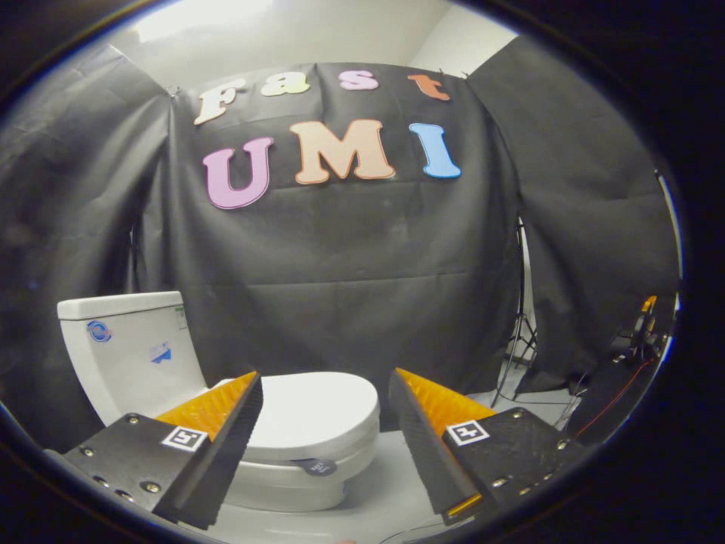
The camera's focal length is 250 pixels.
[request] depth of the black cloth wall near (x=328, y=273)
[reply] 782 millimeters
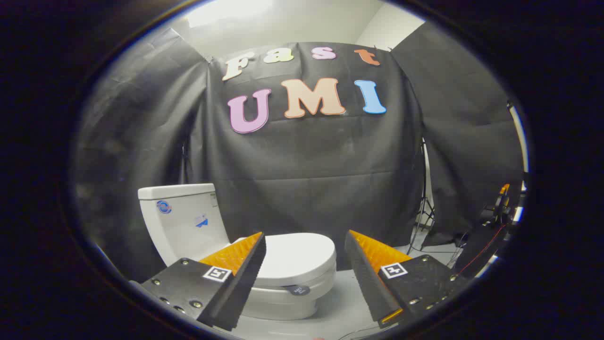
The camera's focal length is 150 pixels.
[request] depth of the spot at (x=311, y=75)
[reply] 762 millimeters
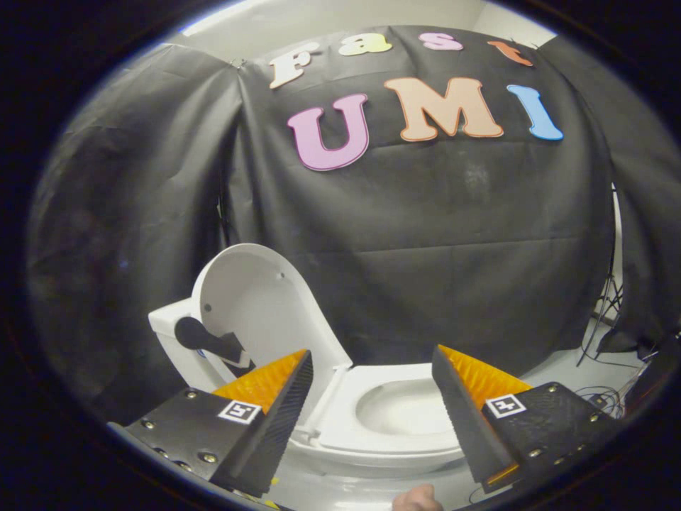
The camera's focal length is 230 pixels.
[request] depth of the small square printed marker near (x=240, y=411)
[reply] 65 millimeters
